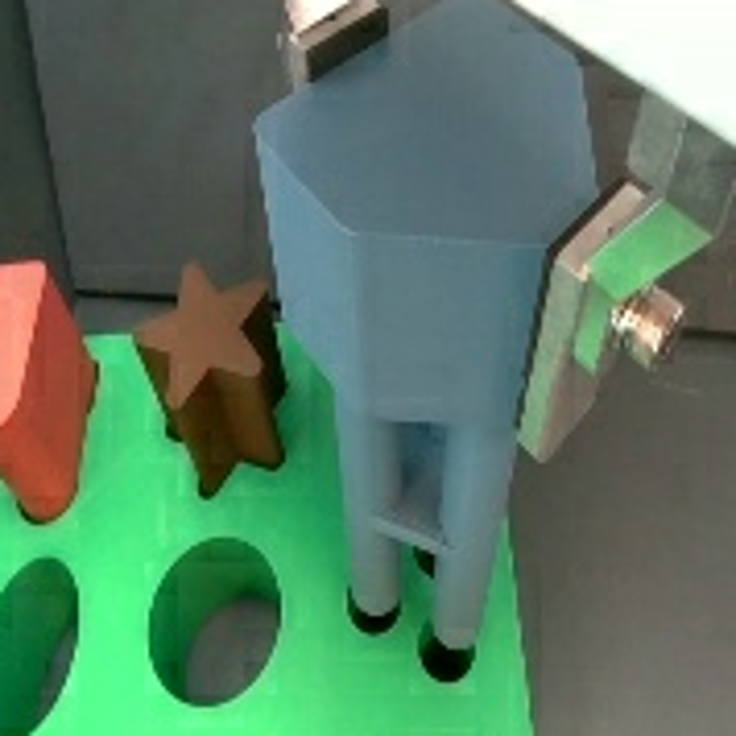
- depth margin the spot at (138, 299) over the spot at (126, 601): 0.139m.
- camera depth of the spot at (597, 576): 0.304m.
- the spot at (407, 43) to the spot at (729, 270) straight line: 0.268m.
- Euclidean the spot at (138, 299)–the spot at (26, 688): 0.180m.
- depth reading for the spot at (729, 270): 0.350m.
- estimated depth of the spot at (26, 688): 0.282m.
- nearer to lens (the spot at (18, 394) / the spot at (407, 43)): The spot at (407, 43).
